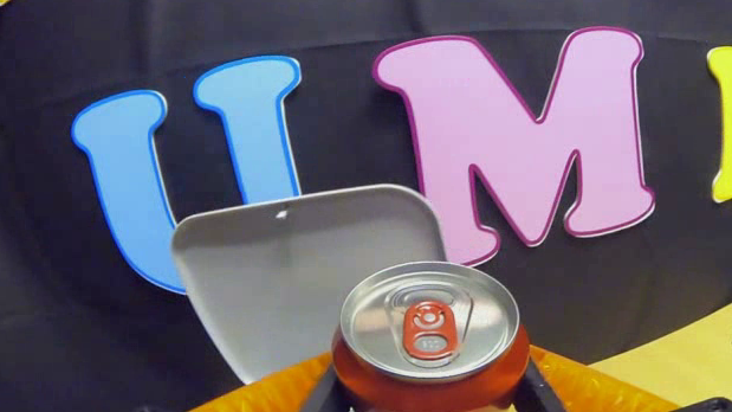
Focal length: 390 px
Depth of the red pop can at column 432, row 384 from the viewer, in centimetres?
About 9.6 centimetres

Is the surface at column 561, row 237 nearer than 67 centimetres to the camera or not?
Yes

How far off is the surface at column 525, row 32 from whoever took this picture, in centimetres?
About 36.7 centimetres

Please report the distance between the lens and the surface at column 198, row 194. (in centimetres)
About 44.2 centimetres

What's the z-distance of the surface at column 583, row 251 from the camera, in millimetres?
About 457 millimetres

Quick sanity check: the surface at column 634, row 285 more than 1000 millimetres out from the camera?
No

